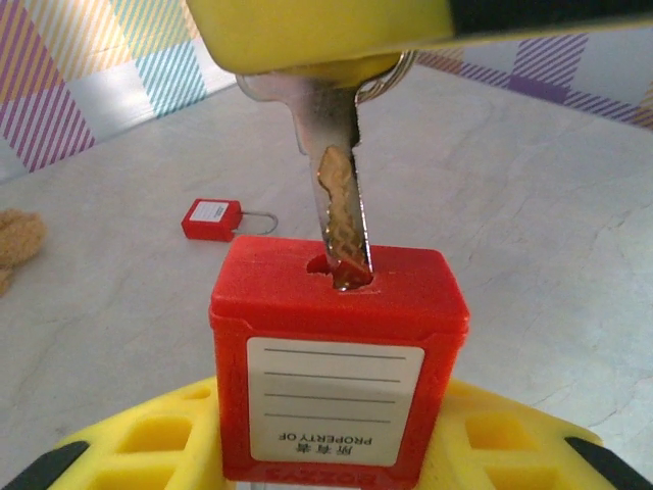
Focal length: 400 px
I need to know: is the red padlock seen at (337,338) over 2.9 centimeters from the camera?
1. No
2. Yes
2
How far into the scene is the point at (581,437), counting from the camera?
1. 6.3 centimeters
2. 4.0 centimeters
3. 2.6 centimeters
1
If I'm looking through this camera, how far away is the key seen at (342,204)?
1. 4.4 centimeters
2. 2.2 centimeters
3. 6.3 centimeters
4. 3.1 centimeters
3
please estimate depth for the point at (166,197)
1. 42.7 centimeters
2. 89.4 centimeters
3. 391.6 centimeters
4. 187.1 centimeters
1
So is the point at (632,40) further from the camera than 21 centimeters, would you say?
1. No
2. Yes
2
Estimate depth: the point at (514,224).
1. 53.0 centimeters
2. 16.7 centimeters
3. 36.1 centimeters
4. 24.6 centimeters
3
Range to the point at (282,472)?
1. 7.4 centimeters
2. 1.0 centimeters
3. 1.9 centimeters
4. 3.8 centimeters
1
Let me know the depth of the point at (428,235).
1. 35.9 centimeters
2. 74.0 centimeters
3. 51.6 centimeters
1
